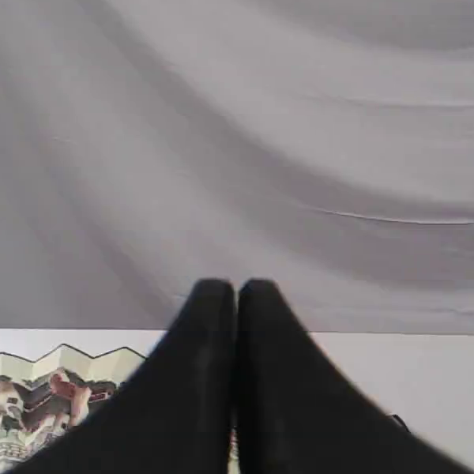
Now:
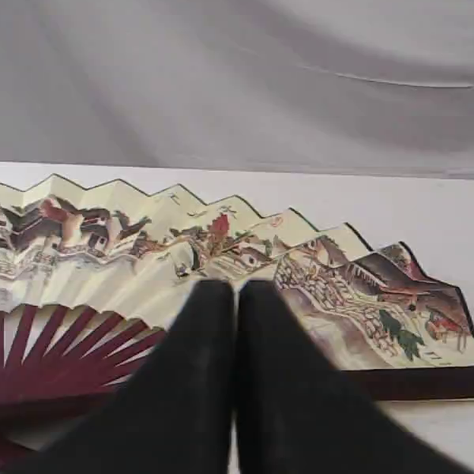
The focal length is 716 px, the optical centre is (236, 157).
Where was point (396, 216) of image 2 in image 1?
[391, 380]
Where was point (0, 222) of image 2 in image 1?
[12, 399]
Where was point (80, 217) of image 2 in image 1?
[88, 391]
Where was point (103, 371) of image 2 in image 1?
out of view
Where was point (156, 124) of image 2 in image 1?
[160, 262]
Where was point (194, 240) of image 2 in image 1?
hidden
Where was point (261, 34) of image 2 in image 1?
[259, 174]
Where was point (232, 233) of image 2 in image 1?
hidden
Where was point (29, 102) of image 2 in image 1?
[37, 244]
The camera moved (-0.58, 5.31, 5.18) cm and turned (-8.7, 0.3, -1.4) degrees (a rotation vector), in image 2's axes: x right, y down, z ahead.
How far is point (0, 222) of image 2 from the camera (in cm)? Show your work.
Same point in image 1: (12, 399)
Lens distortion: small
Corrected for the turn = (12, 399) rotated by (8.7, -0.3, 1.4) degrees = (12, 278)
Parallax in y = 278 - 222 = 56 px
Pixels from centre = 278 - 157 = 121 px
Depth = (focal length * move down - pixels from centre * move ahead) / parallax = (716 * 5.31 - 121 * 5.18) / 56 = (3801.96 - 626.78) / 56 = 3175.18 / 56 = 56.7 cm
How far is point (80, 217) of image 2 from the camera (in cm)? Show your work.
Same point in image 1: (88, 391)
Lens distortion: small
Corrected for the turn = (88, 391) rotated by (8.7, -0.3, 1.4) degrees = (85, 272)
Parallax in y = 272 - 217 = 55 px
Pixels from centre = 272 - 157 = 115 px
Depth = (focal length * move down - pixels from centre * move ahead) / parallax = (716 * 5.31 - 115 * 5.18) / 55 = (3801.96 - 595.7) / 55 = 3206.26 / 55 = 58.3 cm
